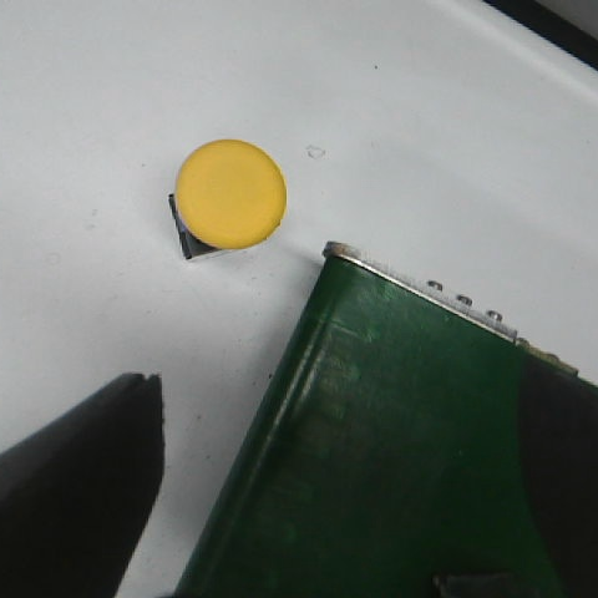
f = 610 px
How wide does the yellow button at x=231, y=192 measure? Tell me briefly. About 4.0 cm across.
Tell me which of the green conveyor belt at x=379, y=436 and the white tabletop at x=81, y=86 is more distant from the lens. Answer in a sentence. The white tabletop sits farther back.
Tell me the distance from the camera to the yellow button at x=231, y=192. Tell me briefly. 21.3 cm.
